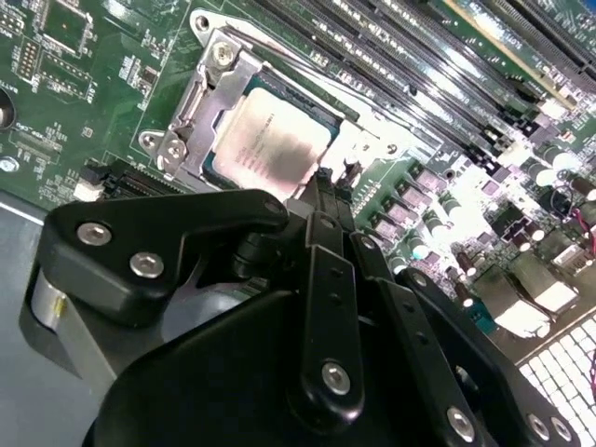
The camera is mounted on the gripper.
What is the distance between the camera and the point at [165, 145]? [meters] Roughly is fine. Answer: 0.16
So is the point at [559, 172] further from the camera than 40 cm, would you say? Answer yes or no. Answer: no
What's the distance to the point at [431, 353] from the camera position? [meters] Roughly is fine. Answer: 0.08
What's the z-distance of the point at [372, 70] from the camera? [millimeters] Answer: 149
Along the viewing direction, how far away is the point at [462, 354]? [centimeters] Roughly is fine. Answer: 10
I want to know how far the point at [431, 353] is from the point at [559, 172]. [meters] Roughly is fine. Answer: 0.14
